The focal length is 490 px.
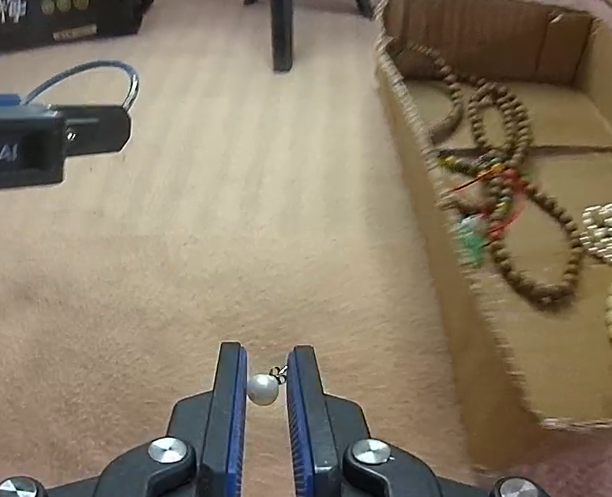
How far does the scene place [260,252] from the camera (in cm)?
22.9

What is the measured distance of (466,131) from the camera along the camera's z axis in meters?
0.267

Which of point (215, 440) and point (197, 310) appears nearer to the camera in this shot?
point (215, 440)

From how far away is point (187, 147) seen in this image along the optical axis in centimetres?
28.1

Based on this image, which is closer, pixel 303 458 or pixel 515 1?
pixel 303 458

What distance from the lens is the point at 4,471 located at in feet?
0.522

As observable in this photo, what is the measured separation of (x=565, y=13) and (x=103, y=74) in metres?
0.350

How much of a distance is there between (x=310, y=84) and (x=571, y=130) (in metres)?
0.179

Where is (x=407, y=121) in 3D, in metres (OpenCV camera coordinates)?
(0.044, -0.054, 0.199)

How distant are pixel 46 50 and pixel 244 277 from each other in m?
0.340

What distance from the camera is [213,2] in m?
0.422

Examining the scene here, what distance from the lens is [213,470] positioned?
7.4 centimetres

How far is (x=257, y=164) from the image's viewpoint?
0.268 metres

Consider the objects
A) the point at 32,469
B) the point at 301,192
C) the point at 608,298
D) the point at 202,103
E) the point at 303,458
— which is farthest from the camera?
the point at 202,103

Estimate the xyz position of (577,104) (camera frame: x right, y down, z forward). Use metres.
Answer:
(0.192, -0.097, 0.290)

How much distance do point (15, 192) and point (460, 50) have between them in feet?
0.997

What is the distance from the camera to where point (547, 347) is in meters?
0.185

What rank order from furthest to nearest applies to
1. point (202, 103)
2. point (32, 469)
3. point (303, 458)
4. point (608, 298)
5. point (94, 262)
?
point (202, 103)
point (94, 262)
point (608, 298)
point (32, 469)
point (303, 458)

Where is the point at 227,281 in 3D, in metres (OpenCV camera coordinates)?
(-0.036, 0.015, 0.220)

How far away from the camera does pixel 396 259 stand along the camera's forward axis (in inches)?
8.82

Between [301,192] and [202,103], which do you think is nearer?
[301,192]

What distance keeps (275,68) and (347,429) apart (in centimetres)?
29.9

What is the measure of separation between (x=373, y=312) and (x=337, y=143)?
0.113 m
